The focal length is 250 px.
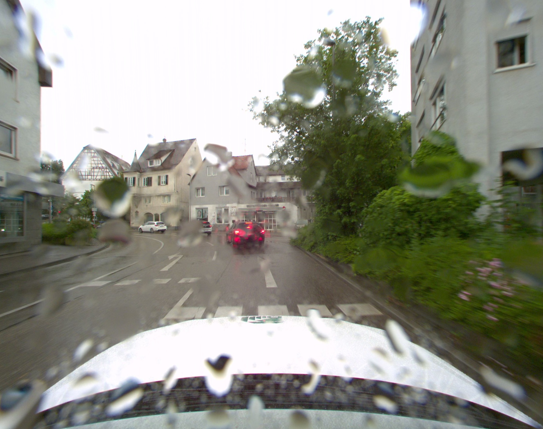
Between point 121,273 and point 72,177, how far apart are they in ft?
221

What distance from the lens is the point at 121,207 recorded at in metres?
47.1

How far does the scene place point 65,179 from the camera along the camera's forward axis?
57835 millimetres

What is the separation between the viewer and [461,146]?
6.54 meters

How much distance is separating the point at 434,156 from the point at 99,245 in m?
18.7

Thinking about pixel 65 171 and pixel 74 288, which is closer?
pixel 74 288

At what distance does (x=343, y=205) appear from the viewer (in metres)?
8.36

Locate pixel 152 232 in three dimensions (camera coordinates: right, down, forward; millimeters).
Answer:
(-15302, 2214, 31287)

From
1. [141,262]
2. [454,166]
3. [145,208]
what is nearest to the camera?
[454,166]

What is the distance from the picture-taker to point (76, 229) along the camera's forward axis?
616 inches

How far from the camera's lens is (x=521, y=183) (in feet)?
30.6

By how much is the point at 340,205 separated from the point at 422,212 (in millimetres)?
3525

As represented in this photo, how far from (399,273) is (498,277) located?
147 cm

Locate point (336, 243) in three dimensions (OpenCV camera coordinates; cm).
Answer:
(200, 92, 799)

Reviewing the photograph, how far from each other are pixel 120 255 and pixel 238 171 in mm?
28061

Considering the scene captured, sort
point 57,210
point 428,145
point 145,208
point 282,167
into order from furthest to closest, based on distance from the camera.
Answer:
1. point 145,208
2. point 57,210
3. point 282,167
4. point 428,145

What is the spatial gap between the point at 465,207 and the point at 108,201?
179 feet

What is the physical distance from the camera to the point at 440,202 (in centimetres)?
501

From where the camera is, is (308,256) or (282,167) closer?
(308,256)

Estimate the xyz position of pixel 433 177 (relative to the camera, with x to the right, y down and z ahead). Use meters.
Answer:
(3.47, -0.79, 5.66)

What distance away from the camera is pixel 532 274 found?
2.67 m

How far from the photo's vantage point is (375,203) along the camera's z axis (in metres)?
5.76

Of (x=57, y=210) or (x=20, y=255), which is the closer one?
(x=20, y=255)
